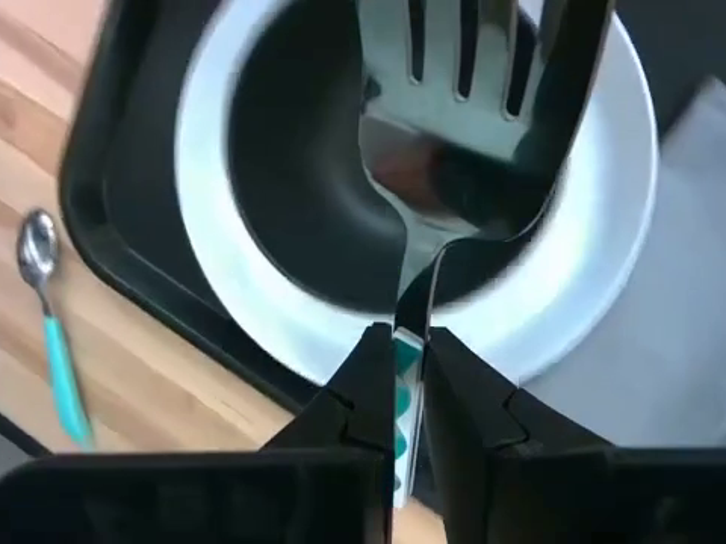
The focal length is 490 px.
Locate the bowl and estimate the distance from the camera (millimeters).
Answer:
(306, 168), 256 millimeters

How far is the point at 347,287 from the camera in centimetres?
23.8

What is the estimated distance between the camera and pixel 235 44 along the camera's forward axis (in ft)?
0.91

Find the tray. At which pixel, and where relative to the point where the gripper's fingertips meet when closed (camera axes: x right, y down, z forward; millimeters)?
(103, 198), offset (-199, -71, 246)

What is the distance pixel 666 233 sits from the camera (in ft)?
0.81

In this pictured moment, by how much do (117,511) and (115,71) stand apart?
0.35 m

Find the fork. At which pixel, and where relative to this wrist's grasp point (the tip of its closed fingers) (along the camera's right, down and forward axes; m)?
(457, 112), offset (0.006, -0.049, -0.015)

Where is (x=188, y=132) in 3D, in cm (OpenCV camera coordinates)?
(-10.4, -8.3, 29.4)

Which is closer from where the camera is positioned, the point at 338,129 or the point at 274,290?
the point at 338,129

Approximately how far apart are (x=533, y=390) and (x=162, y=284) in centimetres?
25.9

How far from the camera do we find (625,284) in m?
0.26

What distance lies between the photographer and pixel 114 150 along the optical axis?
343 millimetres

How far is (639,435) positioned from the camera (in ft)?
0.90

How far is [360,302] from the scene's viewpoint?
0.759ft

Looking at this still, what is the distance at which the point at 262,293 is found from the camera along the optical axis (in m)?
0.32

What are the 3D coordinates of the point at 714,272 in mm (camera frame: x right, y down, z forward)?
(177, 0, 243)

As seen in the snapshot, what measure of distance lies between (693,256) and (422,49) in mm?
221

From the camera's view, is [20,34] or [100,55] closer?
[100,55]

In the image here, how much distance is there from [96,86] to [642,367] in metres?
0.37

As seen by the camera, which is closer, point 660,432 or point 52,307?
point 660,432

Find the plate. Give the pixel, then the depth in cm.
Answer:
(578, 227), 26.1 cm
